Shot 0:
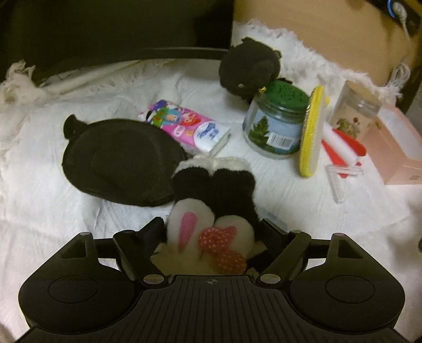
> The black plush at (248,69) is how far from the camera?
20.2 cm.
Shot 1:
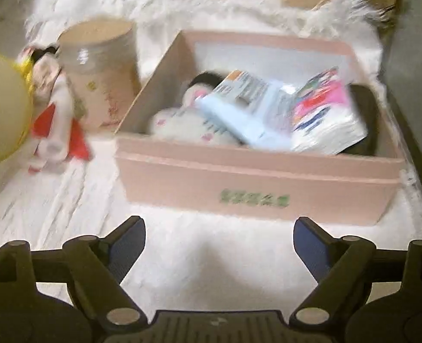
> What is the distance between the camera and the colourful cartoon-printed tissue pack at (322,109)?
23.3 cm.
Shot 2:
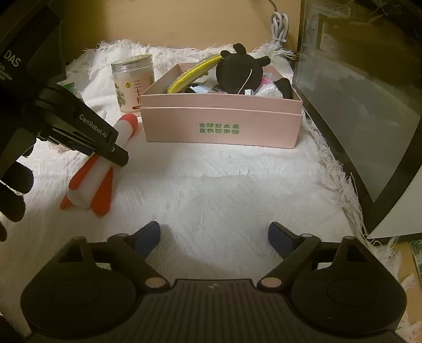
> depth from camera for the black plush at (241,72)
24.6 cm.
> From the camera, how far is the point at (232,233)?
13.9 cm.
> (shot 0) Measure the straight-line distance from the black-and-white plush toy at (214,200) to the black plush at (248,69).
16.1 cm.
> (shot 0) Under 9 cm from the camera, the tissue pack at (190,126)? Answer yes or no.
No.
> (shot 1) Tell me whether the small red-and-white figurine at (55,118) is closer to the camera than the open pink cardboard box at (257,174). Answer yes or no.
No.
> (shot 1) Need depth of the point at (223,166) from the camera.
20.5 cm.
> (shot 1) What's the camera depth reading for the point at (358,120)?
21.4 cm.
